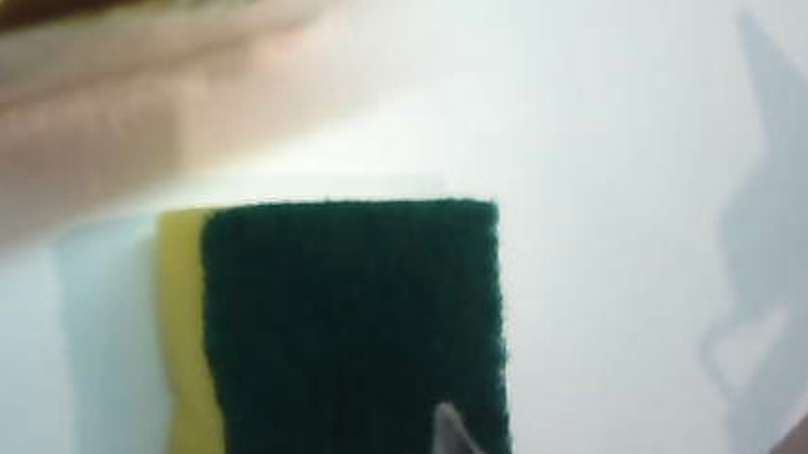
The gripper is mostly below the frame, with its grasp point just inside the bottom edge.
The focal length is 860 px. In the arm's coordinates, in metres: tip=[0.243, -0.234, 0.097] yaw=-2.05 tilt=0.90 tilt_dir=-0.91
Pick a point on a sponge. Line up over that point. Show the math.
Sponge: pixel (348, 369)
Where the gripper would land: (39, 407)
Gap right in the picture ≈ 0.050 m
Gap up in the picture ≈ 0.008 m
Picture right, in the arm's axes = (cos(yaw), sin(yaw)) = (cos(-2.05), sin(-2.05)) = (-0.461, -0.887)
Picture up, in the arm's axes = (-sin(yaw), cos(yaw)) = (0.887, -0.461)
Move = gap right × picture right + gap up × picture up = 0.050 × (-0.461, -0.887) + 0.008 × (0.887, -0.461) = (-0.016, -0.048) m
Target = tip + move = (0.243, -0.234) + (-0.016, -0.048) = (0.227, -0.282) m
Length of the move = √((-0.016)² + (-0.048)²) = 0.051 m
Lined up before moving (within 0.02 m)? 0.051 ≥ 0.02, so no
